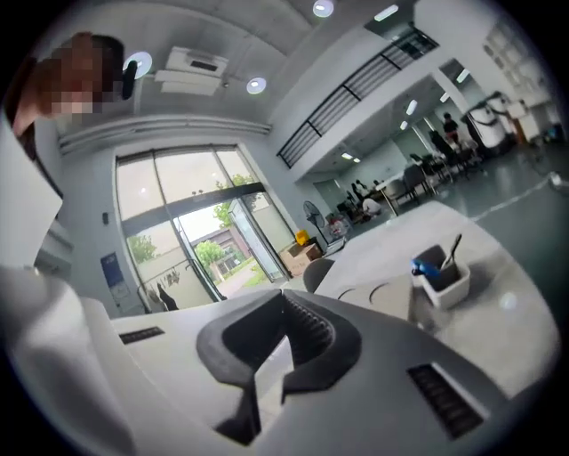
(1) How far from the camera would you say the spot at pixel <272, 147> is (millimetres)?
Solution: 4694 millimetres
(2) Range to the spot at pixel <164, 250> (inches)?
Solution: 73 inches
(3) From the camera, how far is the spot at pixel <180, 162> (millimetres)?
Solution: 2633 millimetres
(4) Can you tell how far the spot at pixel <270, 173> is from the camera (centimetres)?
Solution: 398 centimetres
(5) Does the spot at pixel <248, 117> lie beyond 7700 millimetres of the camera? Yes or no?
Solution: no
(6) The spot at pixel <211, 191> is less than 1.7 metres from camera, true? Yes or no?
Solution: no
